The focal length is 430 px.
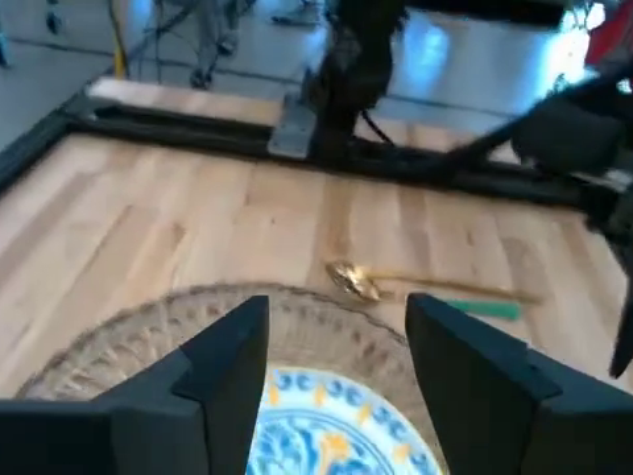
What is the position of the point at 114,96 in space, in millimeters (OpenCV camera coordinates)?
(-315, -219, 653)

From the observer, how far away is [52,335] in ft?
1.151

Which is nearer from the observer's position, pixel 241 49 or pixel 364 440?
pixel 364 440

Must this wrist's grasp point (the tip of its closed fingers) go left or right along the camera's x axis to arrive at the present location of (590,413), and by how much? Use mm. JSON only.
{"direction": "right", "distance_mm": 26}

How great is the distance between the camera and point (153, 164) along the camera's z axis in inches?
21.66

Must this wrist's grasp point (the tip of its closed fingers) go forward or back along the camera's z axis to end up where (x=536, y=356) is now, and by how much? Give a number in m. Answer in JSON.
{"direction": "back", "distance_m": 0.037}

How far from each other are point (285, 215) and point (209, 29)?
88.33 inches

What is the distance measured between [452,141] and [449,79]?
7.164 ft

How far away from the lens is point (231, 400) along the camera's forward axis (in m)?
0.069

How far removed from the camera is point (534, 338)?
41.9 cm

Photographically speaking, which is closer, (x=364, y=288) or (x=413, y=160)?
(x=364, y=288)

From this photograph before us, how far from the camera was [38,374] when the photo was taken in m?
0.324

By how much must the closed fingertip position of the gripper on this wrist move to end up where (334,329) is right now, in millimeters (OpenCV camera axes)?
(10, 65, 285)

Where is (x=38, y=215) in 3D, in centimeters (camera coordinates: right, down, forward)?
(-30.4, -2.4, 45.4)

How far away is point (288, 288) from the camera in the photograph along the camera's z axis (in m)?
0.423

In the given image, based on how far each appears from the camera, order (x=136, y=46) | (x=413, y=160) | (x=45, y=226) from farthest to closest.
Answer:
(x=136, y=46)
(x=413, y=160)
(x=45, y=226)

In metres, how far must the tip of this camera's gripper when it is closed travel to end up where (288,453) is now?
0.231

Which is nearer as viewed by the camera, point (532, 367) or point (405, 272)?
point (532, 367)

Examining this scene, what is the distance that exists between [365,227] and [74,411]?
0.481 metres

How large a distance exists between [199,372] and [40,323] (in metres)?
0.370

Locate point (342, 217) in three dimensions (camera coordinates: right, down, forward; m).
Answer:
(0.031, -0.025, 0.517)

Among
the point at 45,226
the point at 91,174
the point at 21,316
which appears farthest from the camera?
the point at 91,174

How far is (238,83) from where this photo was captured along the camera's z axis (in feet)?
7.160

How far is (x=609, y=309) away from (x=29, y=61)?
107.35 inches

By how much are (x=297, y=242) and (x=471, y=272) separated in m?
0.195

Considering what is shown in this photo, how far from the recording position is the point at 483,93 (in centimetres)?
253.2

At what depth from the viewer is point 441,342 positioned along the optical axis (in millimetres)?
87
